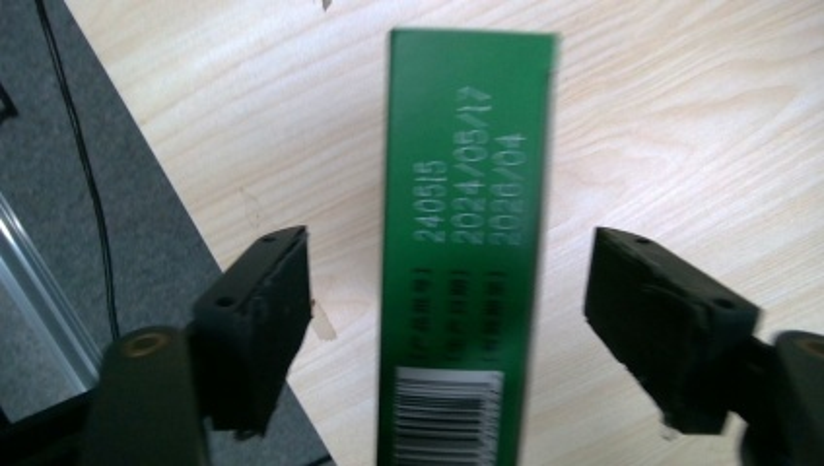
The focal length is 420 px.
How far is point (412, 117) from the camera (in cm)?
6.7
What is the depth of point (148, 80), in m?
0.202
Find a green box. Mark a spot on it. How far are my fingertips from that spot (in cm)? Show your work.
Where the fingertips would meet: pixel (447, 261), depth ~ 11.4 cm
Green box: pixel (471, 78), depth ~ 6.6 cm
Ahead = object depth - fingertip depth = 6.6 - 11.4 = -4.8 cm
Right of the fingertips ~ 0.0 cm
Down from the fingertips ~ -3.2 cm
Distance = sqrt(ahead**2 + right**2 + down**2) = sqrt((-4.8)**2 + 0.0**2 + (-3.2)**2) = 5.8 cm
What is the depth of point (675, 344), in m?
0.072
